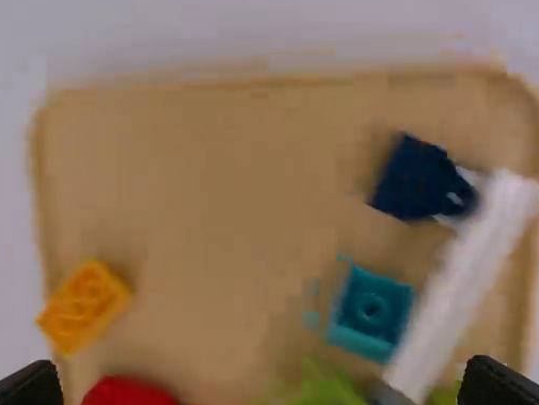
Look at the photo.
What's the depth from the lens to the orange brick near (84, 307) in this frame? about 9.7 inches
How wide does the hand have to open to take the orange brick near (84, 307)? about 1.5 inches
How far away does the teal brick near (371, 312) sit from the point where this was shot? about 7.4 inches
